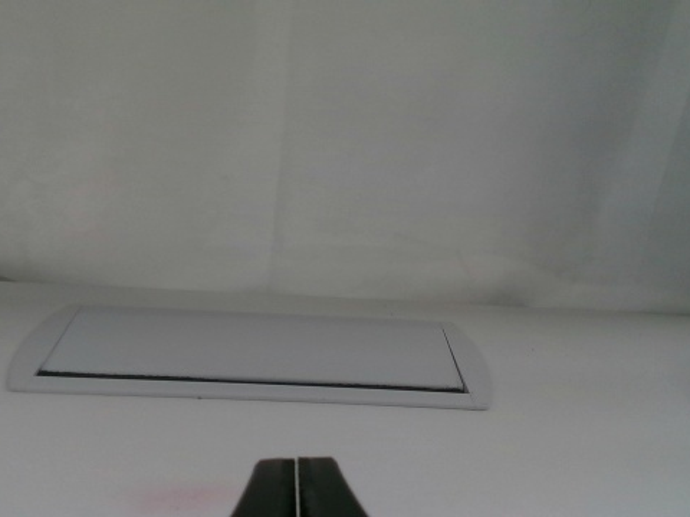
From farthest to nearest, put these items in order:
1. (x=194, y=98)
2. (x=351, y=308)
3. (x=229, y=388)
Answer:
(x=351, y=308) > (x=194, y=98) > (x=229, y=388)

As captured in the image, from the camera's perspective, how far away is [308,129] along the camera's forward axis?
51.2 cm

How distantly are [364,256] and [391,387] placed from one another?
0.479ft

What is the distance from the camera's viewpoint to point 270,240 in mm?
558

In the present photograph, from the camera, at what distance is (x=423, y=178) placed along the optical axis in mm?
540

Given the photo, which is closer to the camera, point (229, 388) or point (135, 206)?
point (229, 388)

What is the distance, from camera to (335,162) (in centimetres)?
52.7

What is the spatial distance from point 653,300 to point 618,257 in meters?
0.06

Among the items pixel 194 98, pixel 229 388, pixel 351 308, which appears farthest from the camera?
pixel 351 308

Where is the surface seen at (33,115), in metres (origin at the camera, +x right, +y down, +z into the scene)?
(-0.242, -0.111, 0.501)

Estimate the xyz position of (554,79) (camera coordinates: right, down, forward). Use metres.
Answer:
(0.161, -0.138, 0.509)

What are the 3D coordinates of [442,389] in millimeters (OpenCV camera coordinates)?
(69, 93, 462)

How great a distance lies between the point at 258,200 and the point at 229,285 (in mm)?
87

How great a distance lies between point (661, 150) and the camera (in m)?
0.55

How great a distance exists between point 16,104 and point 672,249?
0.56 m

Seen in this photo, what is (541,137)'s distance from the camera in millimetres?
531

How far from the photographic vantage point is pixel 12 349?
0.46 m

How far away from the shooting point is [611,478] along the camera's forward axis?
1.288ft

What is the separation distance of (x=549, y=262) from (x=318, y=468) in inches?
21.00

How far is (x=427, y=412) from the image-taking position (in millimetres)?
435

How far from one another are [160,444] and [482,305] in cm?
31.8

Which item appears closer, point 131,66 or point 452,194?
point 131,66
